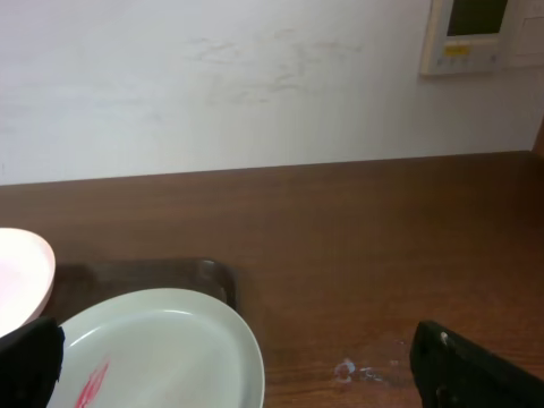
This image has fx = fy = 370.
depth of pixel 209,257 (cm): 41.4
pixel 320,111 camera distance (cm): 61.1
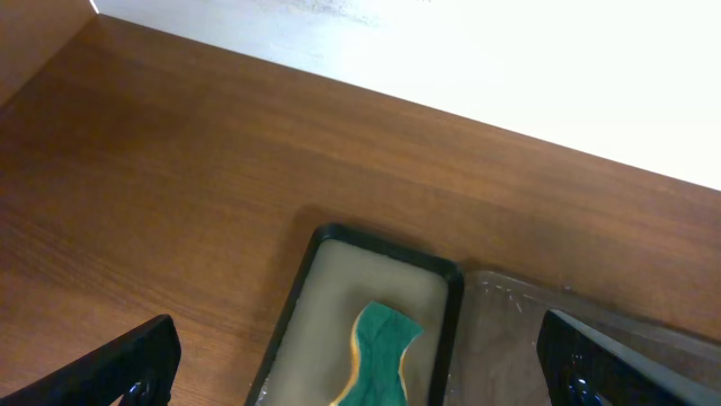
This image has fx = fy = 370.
depth of pixel 374,321 (cm): 40.4
pixel 135,34 camera distance (cm): 61.1
